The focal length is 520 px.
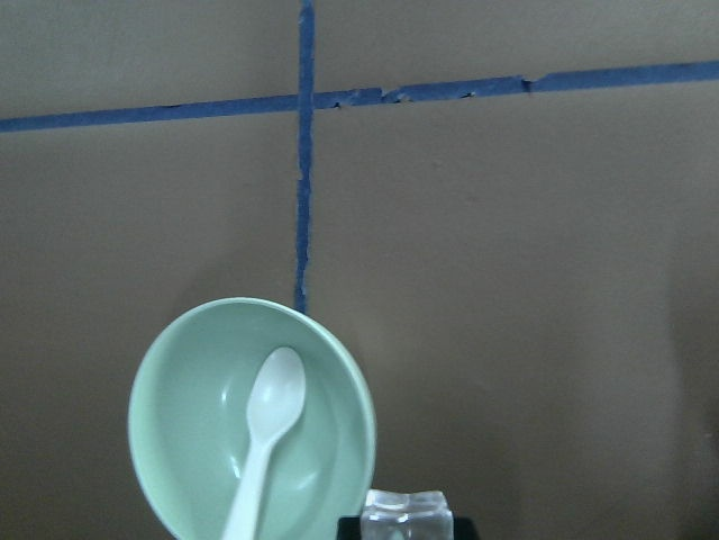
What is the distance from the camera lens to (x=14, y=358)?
37.4cm

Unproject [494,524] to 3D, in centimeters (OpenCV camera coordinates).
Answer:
(7.2, 13.7, 27.8)

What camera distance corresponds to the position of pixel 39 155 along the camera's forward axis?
1.226 ft

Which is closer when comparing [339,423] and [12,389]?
[339,423]

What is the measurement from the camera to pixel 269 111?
1.061ft

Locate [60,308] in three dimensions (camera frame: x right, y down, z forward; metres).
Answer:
(-0.211, 0.028, 0.364)

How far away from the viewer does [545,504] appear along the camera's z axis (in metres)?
0.271

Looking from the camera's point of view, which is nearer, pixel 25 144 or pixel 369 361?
pixel 369 361

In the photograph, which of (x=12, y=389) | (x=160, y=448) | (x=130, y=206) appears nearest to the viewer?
(x=160, y=448)

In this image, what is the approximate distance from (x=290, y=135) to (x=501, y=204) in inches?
5.25

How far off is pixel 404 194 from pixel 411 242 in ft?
0.092

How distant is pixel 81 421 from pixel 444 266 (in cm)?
26.9

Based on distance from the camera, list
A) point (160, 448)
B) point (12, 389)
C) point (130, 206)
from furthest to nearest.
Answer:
point (12, 389) > point (130, 206) > point (160, 448)

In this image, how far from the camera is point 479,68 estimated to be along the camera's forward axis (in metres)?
0.288

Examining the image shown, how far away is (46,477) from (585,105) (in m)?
0.420

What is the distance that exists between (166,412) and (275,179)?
0.149 meters

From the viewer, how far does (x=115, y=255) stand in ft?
1.156

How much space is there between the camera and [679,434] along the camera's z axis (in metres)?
0.255

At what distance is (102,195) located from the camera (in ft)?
1.170

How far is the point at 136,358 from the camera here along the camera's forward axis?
344mm

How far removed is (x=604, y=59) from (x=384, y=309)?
177mm

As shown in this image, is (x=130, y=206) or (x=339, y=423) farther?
(x=130, y=206)

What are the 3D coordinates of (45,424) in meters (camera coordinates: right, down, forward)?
(-0.222, 0.110, 0.364)
